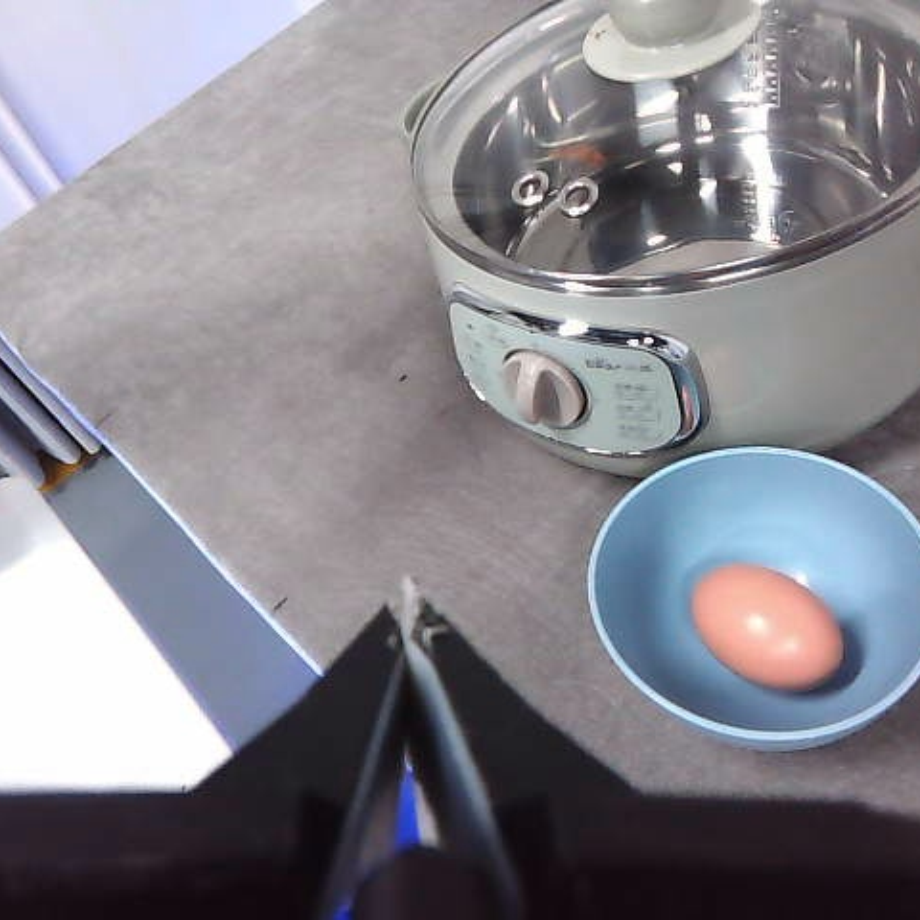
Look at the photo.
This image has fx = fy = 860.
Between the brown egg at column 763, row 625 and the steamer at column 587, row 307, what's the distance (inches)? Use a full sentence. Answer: The steamer at column 587, row 307 lies at a distance from the brown egg at column 763, row 625 of about 5.4 inches.
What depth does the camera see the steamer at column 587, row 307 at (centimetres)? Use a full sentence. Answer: The steamer at column 587, row 307 is at a depth of 32.7 centimetres.
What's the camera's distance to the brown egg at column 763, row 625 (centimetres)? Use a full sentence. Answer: The camera sees the brown egg at column 763, row 625 at a depth of 32.9 centimetres.
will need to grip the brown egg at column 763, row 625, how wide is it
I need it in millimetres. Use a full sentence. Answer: Width-wise, the brown egg at column 763, row 625 comes in at 42 millimetres.
